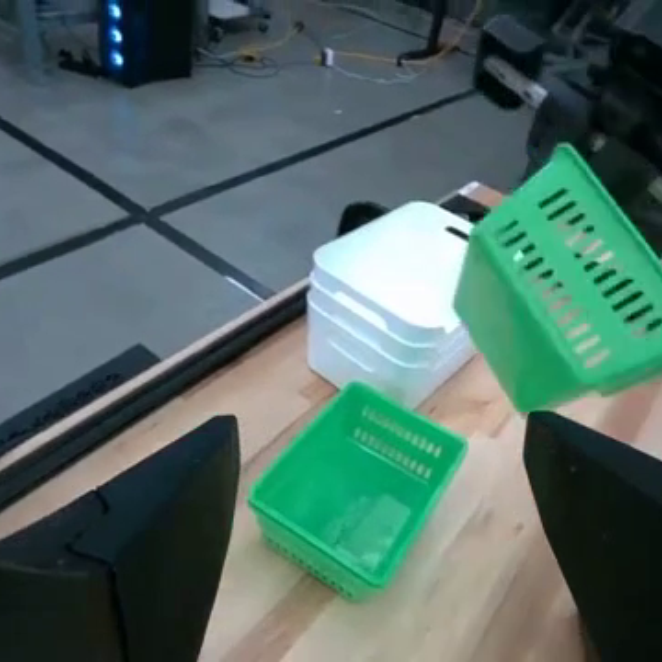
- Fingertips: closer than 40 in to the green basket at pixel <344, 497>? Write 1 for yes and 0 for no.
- 1
